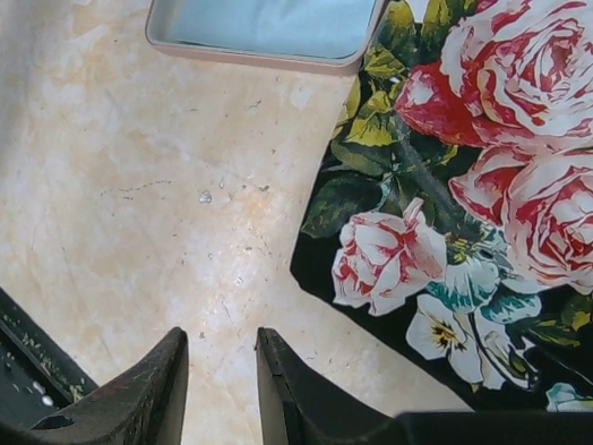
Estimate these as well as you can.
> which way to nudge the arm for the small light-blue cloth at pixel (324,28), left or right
My answer: right.
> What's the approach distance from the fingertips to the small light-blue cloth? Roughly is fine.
19 centimeters forward.
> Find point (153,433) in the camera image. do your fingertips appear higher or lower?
The fingertips are higher in the camera image.
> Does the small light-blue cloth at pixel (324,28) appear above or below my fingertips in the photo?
The small light-blue cloth at pixel (324,28) appears above the fingertips in the photo.
